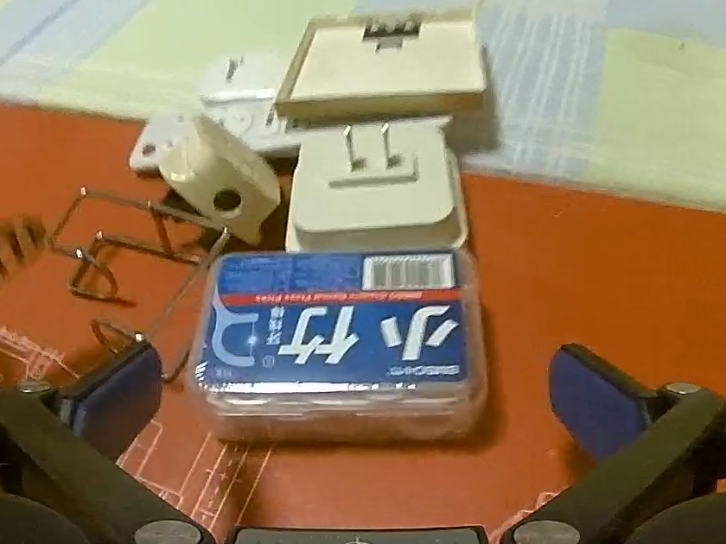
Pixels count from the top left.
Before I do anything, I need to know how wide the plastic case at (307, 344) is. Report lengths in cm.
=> 5.7 cm
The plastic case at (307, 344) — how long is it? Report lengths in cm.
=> 8.2 cm
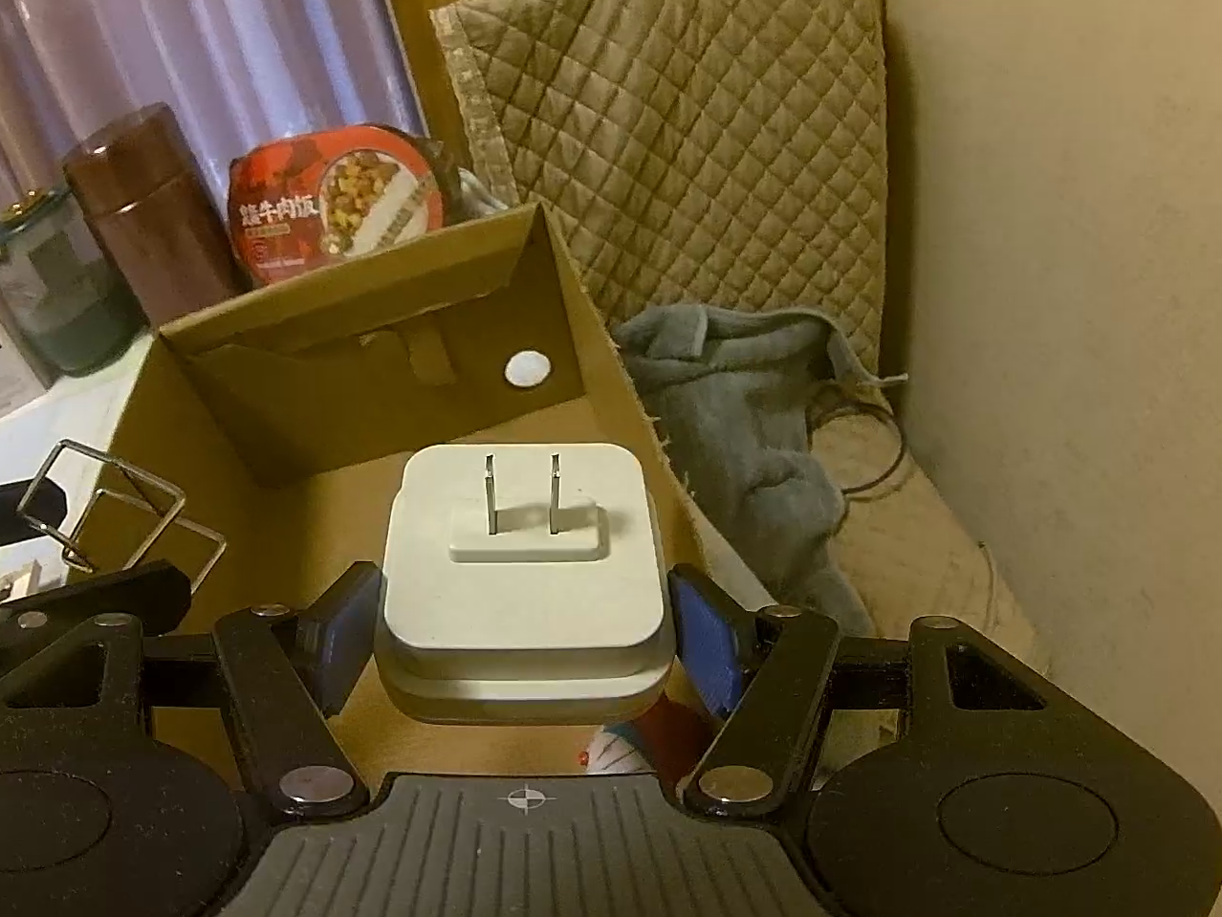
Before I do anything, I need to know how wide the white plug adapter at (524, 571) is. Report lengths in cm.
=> 5.0 cm
